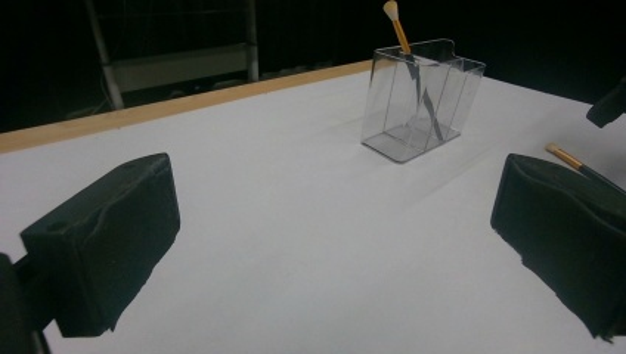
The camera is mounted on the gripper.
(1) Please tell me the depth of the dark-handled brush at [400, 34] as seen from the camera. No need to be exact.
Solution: 0.32 metres
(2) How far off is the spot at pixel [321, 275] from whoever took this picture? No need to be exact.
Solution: 0.21 metres
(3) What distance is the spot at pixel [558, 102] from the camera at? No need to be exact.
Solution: 0.52 metres
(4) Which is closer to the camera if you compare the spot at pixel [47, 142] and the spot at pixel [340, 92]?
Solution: the spot at pixel [47, 142]
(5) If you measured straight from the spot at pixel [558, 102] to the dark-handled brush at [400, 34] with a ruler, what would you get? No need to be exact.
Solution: 0.37 metres
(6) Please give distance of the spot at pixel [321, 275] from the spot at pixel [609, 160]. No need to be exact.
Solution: 0.38 metres
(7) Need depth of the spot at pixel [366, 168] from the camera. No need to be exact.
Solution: 0.32 metres
